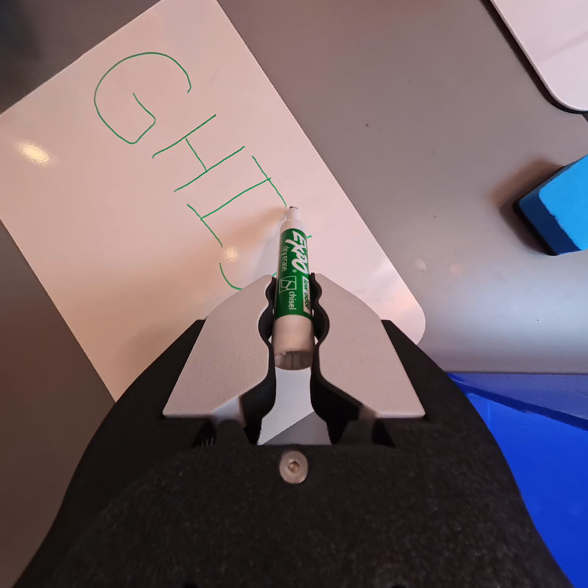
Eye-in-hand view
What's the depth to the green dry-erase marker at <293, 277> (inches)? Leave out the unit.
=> 4.6
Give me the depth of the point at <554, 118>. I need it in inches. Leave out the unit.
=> 7.1
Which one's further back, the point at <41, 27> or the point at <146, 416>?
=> point at <41, 27>
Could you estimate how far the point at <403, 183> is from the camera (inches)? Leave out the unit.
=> 7.2
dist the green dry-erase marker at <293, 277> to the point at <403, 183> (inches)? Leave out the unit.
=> 5.0
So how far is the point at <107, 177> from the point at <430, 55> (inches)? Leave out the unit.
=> 10.2
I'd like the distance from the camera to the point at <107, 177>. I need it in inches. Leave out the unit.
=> 7.5
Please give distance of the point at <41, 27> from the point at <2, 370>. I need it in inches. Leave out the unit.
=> 10.6
